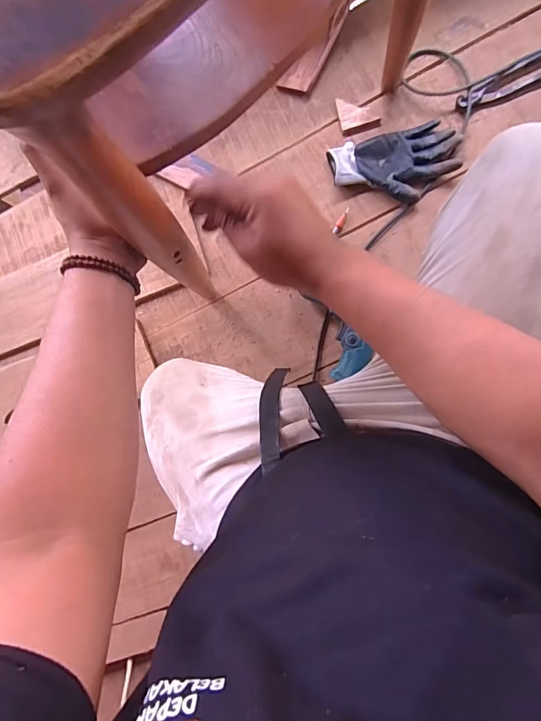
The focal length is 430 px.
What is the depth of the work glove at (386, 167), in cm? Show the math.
Edge pixels: (332, 175), (462, 142)
Actual size ≈ 22.8 cm
Size in pixels = √((462 - 332)² + (175 - 142)²) = 134 px
Depth = focal length × actual size / size in pixels = 430 × 22.8 / 134 = 73.2 cm
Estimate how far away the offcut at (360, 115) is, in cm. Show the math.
Edge pixels: (337, 117), (380, 117)
Actual size ≈ 7.6 cm
Size in pixels = 380 - 337 = 43 px
Depth = focal length × actual size / size in pixels = 430 × 7.6 / 43 = 76.0 cm
